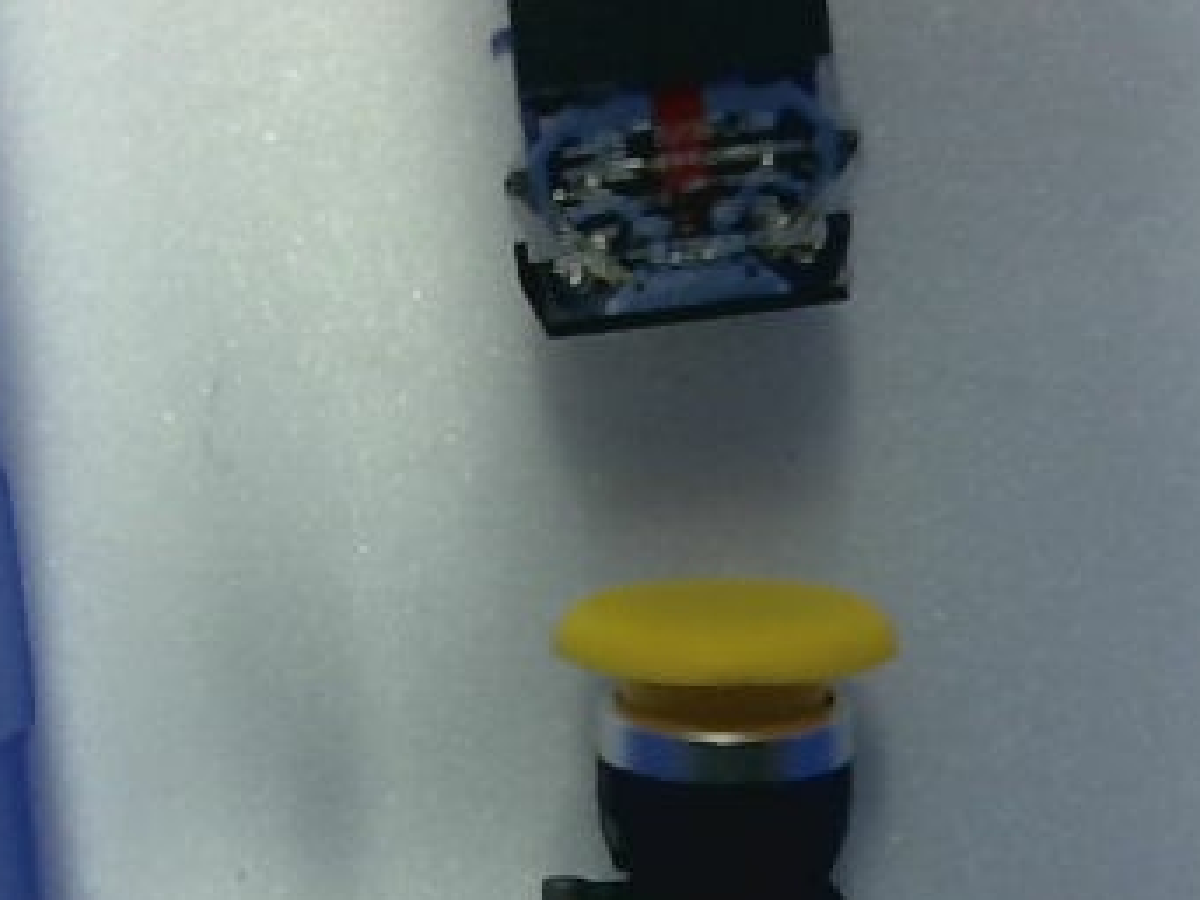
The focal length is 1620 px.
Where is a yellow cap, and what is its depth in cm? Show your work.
Location: (683, 632)
Edges: (558, 633), (893, 633)
Apparent size = 893 - 558 = 335 px
Real size ≈ 4.0 cm
Distance = focal length × real size / apparent size = 1620 × 4.0 / 335 = 19.3 cm
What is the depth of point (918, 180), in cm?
19.8
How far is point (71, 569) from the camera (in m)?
0.204
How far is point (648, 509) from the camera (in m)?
0.204
